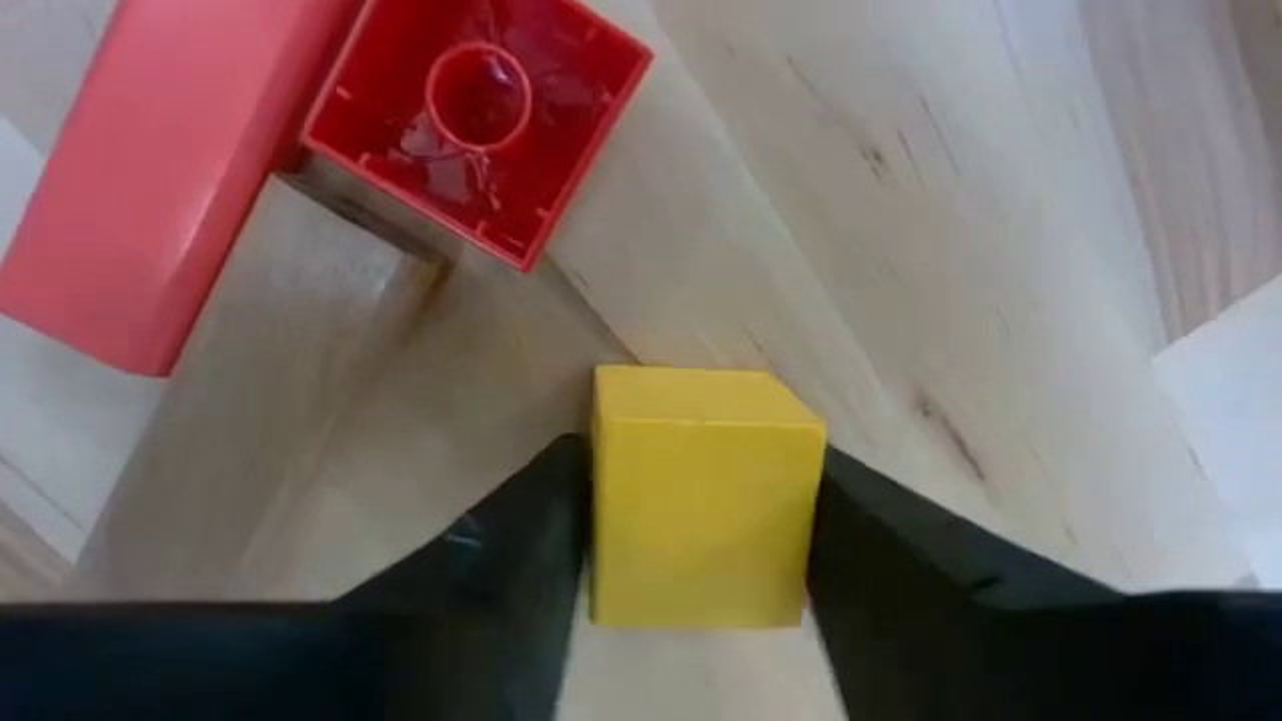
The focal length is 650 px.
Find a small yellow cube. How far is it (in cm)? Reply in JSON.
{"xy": [708, 493], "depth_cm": 8.6}
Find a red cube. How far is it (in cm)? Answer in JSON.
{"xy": [477, 117], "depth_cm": 8.1}
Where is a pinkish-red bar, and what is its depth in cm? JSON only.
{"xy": [151, 173], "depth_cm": 8.5}
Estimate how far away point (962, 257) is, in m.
0.11
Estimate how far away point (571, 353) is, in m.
0.11
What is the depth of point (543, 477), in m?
0.09
